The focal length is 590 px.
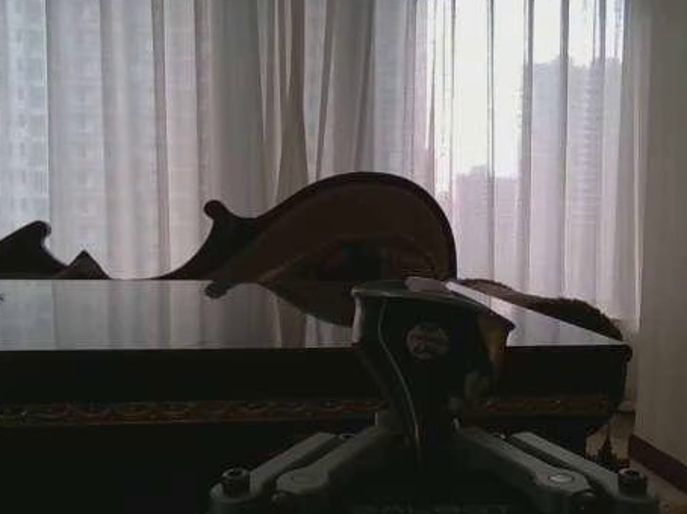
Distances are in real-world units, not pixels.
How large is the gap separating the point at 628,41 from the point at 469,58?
0.769m

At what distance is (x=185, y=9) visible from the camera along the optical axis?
2.520 m

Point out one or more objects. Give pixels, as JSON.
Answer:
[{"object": "tabletop", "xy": [285, 318]}]

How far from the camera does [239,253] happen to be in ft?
6.442

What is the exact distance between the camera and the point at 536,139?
265.1 cm

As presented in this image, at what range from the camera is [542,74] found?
2651 millimetres

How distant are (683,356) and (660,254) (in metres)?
0.381

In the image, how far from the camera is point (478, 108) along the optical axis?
2643 millimetres

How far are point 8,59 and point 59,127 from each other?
0.321m

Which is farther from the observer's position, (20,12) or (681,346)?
(20,12)

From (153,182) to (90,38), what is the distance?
622mm

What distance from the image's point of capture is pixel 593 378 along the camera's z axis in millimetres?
351

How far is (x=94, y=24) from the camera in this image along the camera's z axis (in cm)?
249.5

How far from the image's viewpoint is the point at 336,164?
2.594 metres

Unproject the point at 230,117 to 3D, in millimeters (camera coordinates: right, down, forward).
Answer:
(-468, -586, 2543)

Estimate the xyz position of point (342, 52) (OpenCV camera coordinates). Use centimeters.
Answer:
(0.1, -88.1, 258.2)

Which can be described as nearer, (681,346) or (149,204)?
(681,346)

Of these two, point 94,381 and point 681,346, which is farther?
point 681,346
